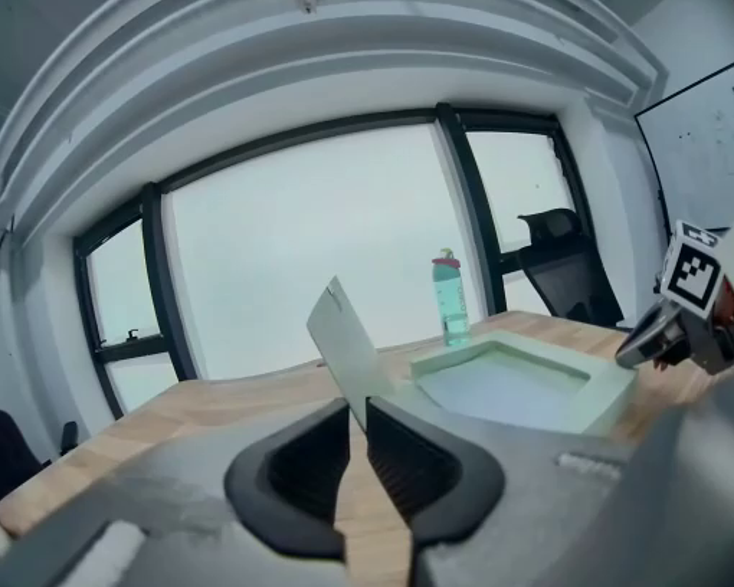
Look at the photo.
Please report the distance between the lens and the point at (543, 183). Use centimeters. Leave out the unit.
102.6
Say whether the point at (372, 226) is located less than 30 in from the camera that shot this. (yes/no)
no
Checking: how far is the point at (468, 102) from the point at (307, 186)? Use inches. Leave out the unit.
38.8
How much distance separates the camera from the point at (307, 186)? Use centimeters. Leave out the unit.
96.3
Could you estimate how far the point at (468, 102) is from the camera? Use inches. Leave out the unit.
34.9
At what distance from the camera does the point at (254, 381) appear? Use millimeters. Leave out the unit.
617
